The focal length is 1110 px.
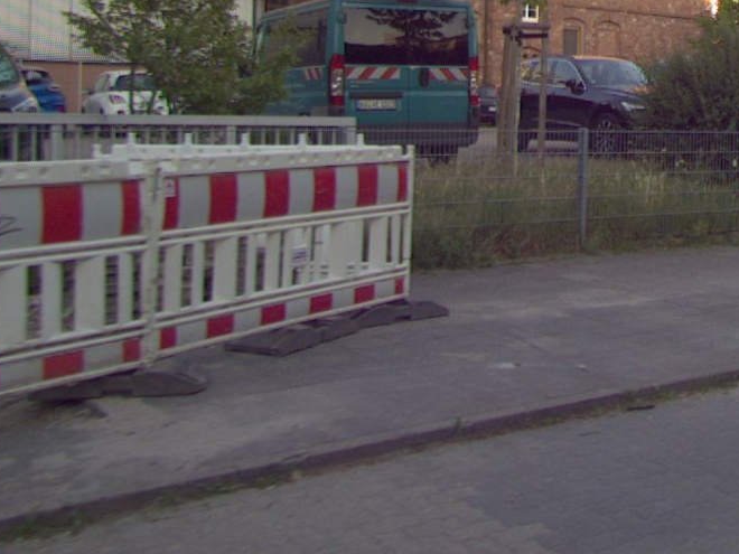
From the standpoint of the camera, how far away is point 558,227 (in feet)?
33.7

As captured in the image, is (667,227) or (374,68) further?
(374,68)

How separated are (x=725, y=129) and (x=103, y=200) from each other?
9.44 meters

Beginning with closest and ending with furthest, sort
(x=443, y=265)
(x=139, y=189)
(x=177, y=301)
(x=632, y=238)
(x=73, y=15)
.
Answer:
(x=139, y=189)
(x=177, y=301)
(x=443, y=265)
(x=632, y=238)
(x=73, y=15)

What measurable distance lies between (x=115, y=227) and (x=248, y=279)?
1.46 m

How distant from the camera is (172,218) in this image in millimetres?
5730

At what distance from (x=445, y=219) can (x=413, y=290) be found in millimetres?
2398

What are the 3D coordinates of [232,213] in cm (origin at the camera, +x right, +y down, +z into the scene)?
(-69, -33, 614)

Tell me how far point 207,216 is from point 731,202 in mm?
7583

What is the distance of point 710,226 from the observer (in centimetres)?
1111

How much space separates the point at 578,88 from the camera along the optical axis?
17417 millimetres

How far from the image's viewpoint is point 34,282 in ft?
26.5

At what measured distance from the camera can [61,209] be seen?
5285mm

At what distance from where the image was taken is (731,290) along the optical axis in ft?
26.8

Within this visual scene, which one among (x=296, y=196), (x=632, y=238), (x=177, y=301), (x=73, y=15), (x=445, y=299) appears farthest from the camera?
(x=73, y=15)

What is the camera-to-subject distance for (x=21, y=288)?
6897 millimetres

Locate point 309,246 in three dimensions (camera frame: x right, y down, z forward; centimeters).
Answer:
(-37, -20, 762)

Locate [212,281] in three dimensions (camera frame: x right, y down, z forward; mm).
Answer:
(-951, 13, 7411)

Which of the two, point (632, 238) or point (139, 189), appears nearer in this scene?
point (139, 189)

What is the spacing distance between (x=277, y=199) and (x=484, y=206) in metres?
3.89

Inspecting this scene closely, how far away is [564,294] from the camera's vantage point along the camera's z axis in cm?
818

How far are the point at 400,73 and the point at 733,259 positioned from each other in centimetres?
541
